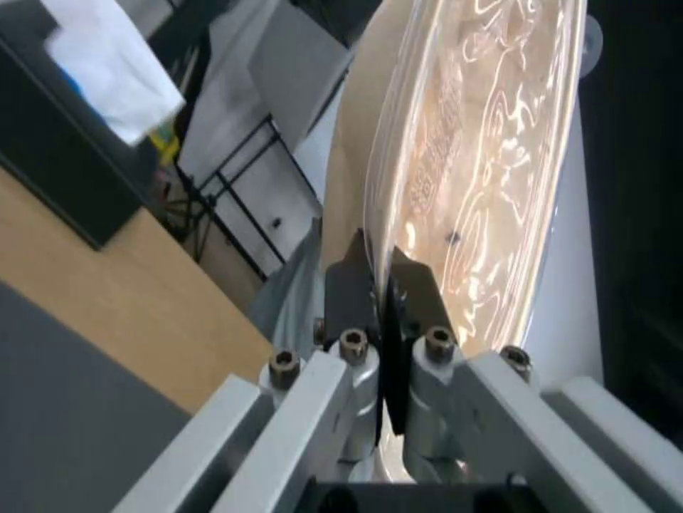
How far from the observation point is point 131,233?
0.522 meters

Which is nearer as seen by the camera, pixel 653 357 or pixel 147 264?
pixel 147 264

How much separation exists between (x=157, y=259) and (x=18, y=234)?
19.8 centimetres

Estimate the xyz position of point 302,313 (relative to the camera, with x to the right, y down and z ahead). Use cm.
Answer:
(-13.5, 14.5, 123.6)

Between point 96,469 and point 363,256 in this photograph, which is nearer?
point 363,256

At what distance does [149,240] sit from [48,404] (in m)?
0.279

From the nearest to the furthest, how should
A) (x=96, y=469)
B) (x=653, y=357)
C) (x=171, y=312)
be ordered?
(x=96, y=469), (x=171, y=312), (x=653, y=357)

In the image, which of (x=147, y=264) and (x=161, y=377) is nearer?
(x=161, y=377)

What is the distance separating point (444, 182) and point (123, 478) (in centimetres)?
36.2

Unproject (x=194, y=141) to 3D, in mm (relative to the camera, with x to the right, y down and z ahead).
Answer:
(-1125, -683, 2672)

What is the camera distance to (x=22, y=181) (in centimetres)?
37.7

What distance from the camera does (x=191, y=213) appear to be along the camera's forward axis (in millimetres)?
2279

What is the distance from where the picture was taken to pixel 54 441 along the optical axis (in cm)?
29.6

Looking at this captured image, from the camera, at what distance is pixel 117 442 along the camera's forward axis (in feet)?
1.139

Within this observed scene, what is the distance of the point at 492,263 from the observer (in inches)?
7.15

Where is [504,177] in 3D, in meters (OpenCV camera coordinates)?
(0.087, -0.033, 0.183)

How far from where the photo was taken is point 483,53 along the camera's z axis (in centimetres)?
17.5

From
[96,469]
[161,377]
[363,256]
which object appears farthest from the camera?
[161,377]

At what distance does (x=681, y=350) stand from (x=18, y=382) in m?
5.312

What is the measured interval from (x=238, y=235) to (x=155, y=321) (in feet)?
8.604

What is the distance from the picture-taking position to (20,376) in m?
0.296

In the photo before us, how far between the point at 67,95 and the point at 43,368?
0.723 ft

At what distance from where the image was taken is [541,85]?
18.0 cm
